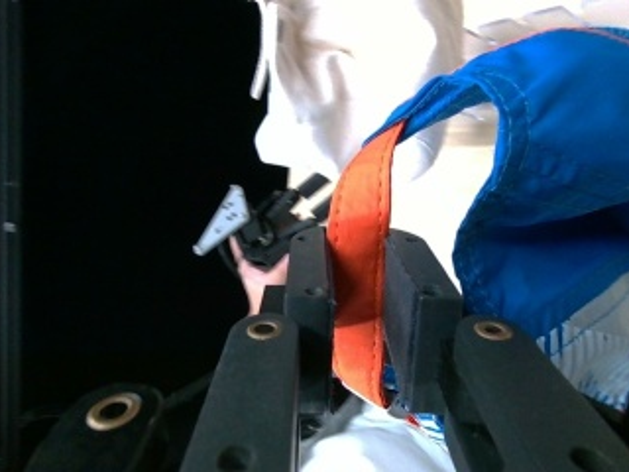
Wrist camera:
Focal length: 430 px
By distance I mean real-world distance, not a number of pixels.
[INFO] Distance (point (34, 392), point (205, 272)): 535 millimeters
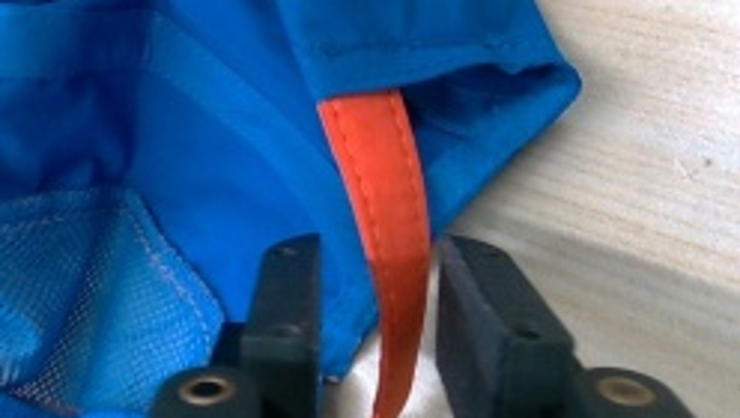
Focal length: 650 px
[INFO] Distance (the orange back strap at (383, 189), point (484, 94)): 26 millimeters
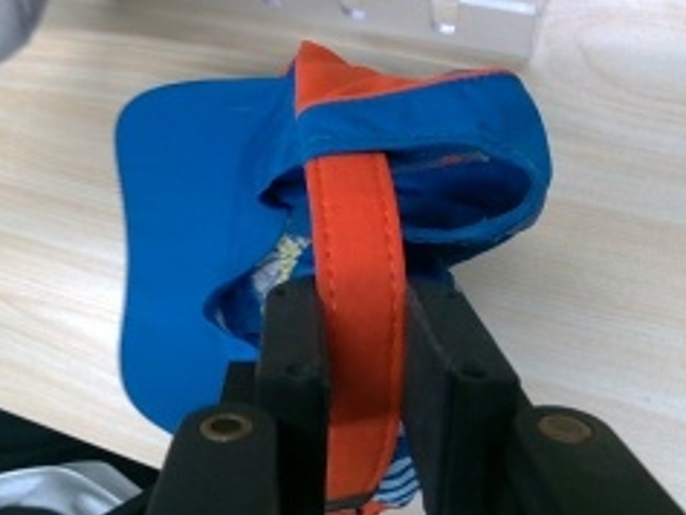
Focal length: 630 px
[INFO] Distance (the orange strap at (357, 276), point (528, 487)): 50 millimeters
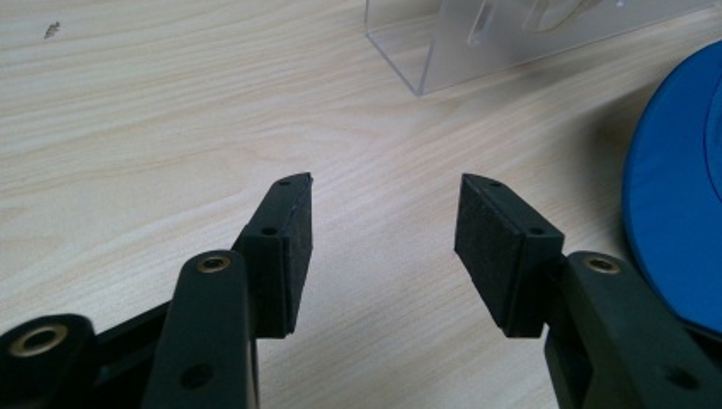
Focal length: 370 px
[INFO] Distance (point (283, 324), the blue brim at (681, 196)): 182 millimeters
